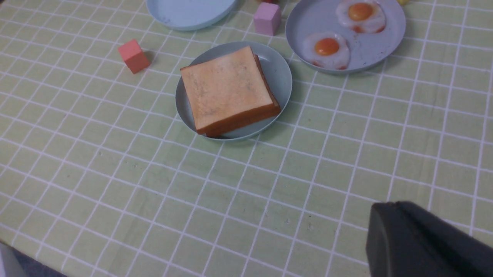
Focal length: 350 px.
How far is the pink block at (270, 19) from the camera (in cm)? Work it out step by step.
True size ≈ 4.7 cm
Edge pixels: (254, 16), (280, 21)
Size in the image = √((280 - 254)² + (21 - 16)²) = 26 px
Depth = focal length × true size / size in the image = 350 × 4.7 / 26 = 63.3 cm
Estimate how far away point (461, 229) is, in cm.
40.8
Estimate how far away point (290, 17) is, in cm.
58.7
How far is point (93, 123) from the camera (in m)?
0.588
